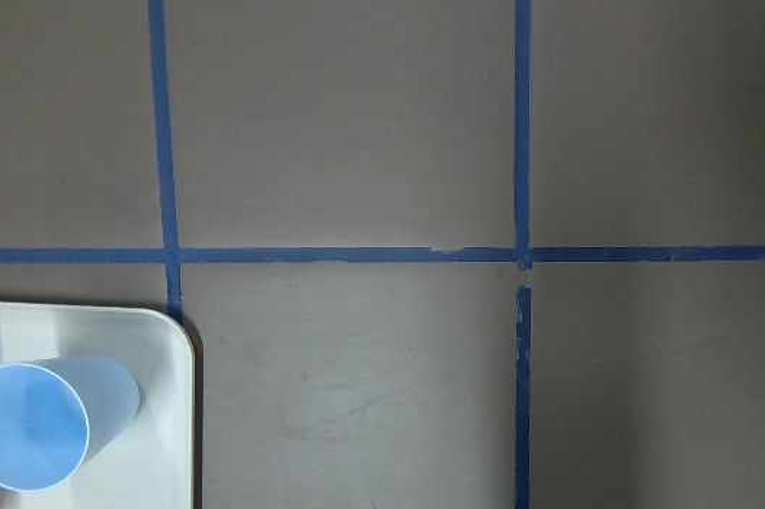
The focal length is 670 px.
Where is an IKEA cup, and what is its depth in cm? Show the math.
Position in the image: (48, 410)
Edges: (69, 357), (69, 476)
Size in the image = 476 - 357 = 119 px
Actual size ≈ 7.2 cm
Distance from the camera = focal length * actual size / size in the image = 670 * 7.2 / 119 = 40.5 cm
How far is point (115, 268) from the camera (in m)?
0.461
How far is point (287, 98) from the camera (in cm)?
44.7
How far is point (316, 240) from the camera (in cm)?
45.9
